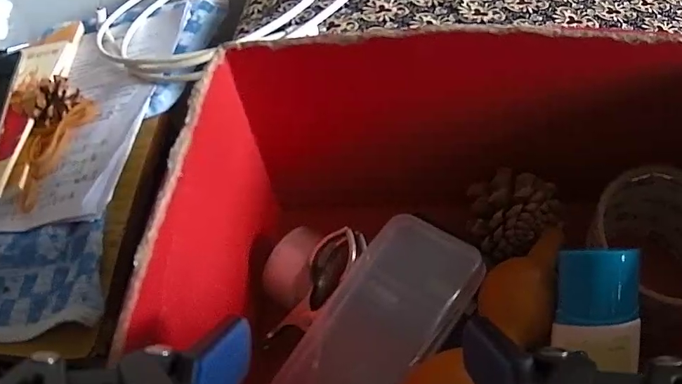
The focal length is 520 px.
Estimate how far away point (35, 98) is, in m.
0.41
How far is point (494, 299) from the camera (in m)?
0.21
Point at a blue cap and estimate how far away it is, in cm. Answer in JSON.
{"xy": [596, 282], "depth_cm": 19.5}
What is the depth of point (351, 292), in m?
0.23
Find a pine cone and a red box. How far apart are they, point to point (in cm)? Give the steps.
Pine cone: at (510, 209), depth ~ 25.4 cm
Red box: at (327, 133), depth ~ 26.7 cm
Offset across the image ~ 10.0 cm
Depth offset = 26.7 - 25.4 = 1.3 cm
Total distance = sqrt(offset across the image**2 + depth offset**2) = sqrt(10.0**2 + 1.3**2) = 10.1 cm
